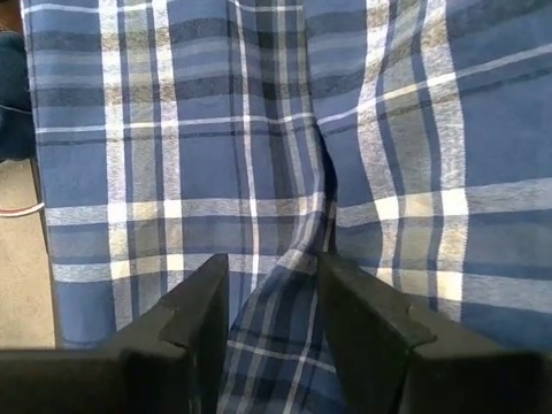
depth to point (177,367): 4.8 centimetres.
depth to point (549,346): 7.9 centimetres.
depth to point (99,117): 11.6 centimetres.
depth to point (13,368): 3.3 centimetres.
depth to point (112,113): 11.7 centimetres.
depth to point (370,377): 8.1 centimetres.
